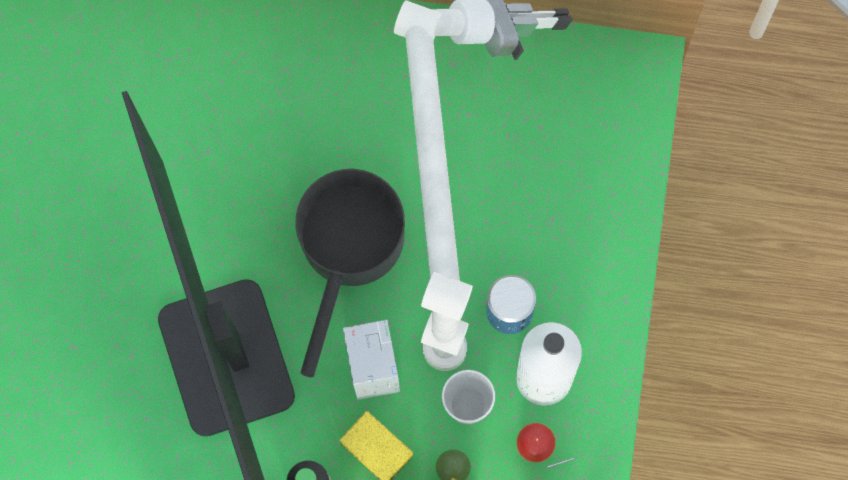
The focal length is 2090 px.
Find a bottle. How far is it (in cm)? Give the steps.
Location: (548, 363)
Edges: (519, 358), (576, 369)
Size in the image = sqrt((576 - 519)^2 + (369 - 358)^2) = 58 px
Real size ≈ 8.4 cm
Depth = focal length * real size / size in the image = 2090 * 8.4 / 58 = 302.7 cm
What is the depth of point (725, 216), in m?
4.071
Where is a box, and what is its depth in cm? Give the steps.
Location: (371, 359)
Edges: (350, 363), (393, 355)
Size in the image = sqrt((393 - 350)^2 + (363 - 355)^2) = 44 px
Real size ≈ 6.6 cm
Depth = focal length * real size / size in the image = 2090 * 6.6 / 44 = 313.5 cm
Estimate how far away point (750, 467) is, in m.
3.962
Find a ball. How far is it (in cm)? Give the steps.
Location: (453, 465)
Edges: (436, 464), (470, 464)
Size in the image = 470 - 436 = 34 px
Real size ≈ 5.2 cm
Depth = focal length * real size / size in the image = 2090 * 5.2 / 34 = 319.6 cm
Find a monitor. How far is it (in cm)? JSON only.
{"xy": [217, 334], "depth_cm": 301.6}
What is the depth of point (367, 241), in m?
3.328
